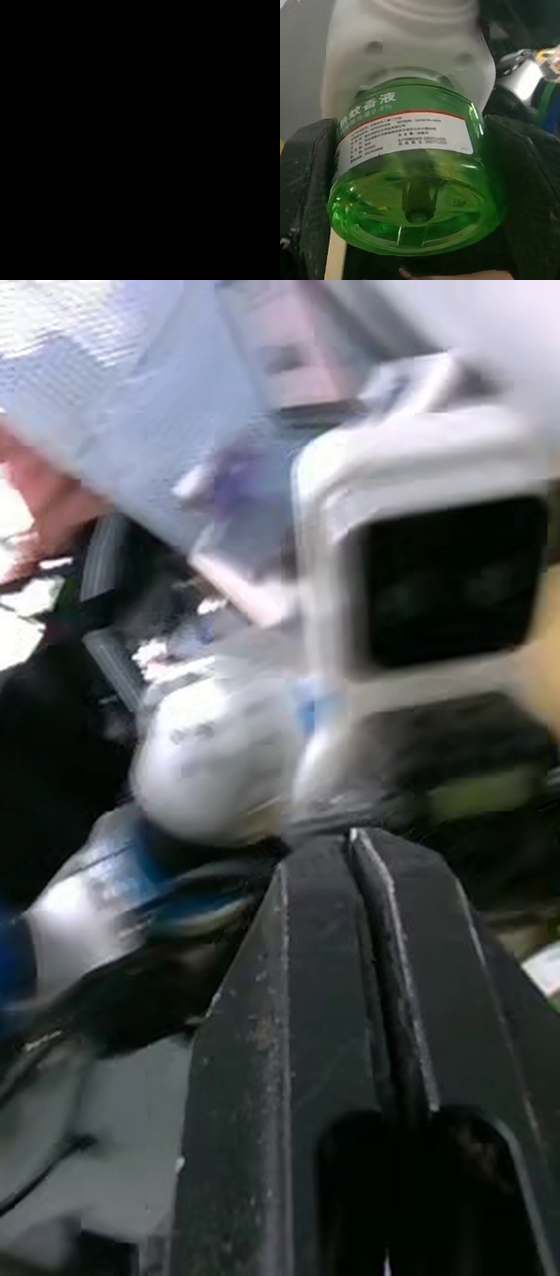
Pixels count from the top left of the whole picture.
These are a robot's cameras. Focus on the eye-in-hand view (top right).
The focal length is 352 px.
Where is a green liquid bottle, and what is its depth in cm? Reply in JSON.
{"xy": [410, 169], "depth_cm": 7.3}
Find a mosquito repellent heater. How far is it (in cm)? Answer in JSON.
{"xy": [404, 19], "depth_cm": 9.5}
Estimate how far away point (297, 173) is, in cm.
6.9
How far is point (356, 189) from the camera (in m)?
0.076
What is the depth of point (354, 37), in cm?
9.7
